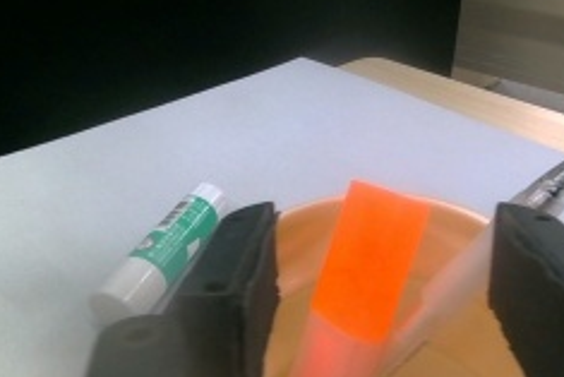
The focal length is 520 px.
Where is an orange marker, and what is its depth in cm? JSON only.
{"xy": [361, 284], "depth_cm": 13.8}
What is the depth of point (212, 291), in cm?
7.2
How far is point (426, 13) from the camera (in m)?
1.133
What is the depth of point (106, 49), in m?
0.624
